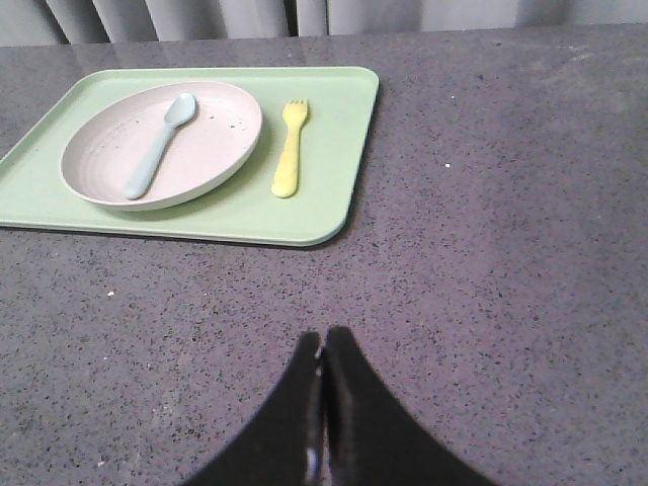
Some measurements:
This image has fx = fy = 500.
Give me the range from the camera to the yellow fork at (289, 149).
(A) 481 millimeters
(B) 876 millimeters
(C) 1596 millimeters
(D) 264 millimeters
A

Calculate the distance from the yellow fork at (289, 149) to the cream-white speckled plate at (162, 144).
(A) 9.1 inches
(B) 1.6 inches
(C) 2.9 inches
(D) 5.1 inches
D

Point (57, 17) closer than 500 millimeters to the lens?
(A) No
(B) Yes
A

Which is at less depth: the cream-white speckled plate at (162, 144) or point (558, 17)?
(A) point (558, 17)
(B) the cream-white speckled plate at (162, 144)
B

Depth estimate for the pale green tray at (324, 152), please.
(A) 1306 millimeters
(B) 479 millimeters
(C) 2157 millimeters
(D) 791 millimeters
B

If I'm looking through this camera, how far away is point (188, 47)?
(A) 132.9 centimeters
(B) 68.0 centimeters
B

